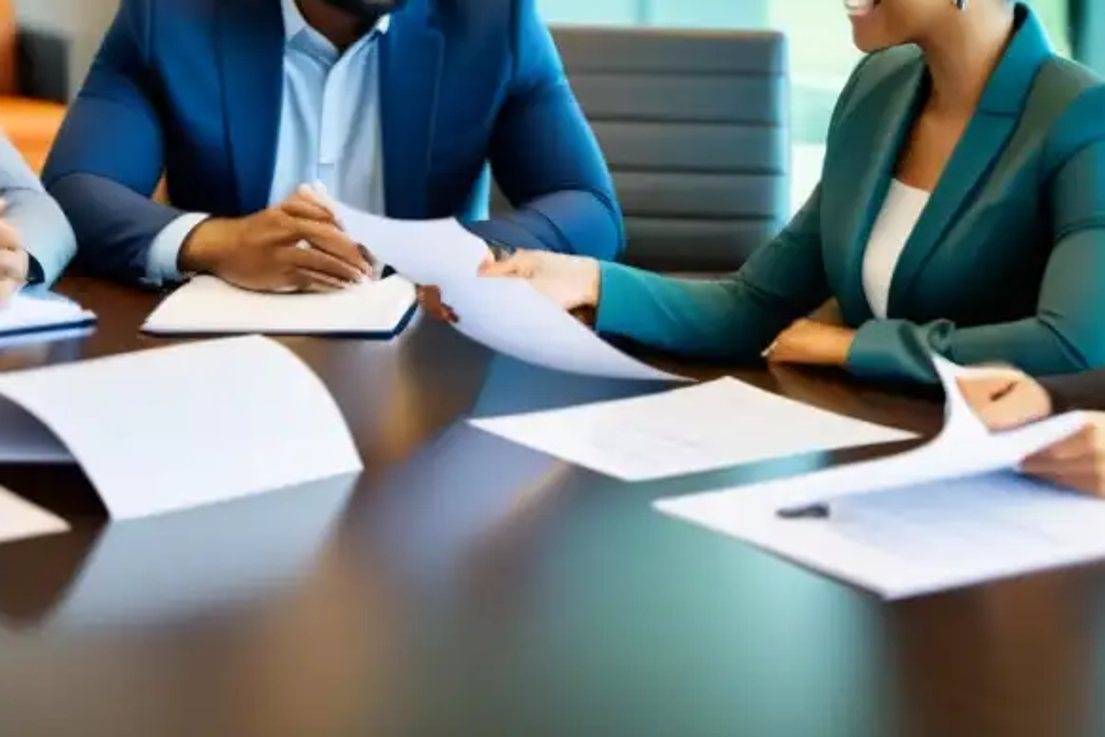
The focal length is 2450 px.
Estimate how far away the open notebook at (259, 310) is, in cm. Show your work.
Endpoints: (155, 306), (417, 306)
Actual size: about 29.7 cm
Size in the image = 417 - 155 = 262 px
Distance from the camera = focal length * actual size / size in the image = 2450 * 29.7 / 262 = 277.7 cm
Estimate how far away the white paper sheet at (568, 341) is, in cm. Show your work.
Endpoints: (452, 281), (654, 381)
Actual size: about 22.6 cm
Size in the image = sqrt((654 - 452)^2 + (381 - 281)^2) = 225 px
Distance from the camera = focal length * actual size / size in the image = 2450 * 22.6 / 225 = 246.1 cm
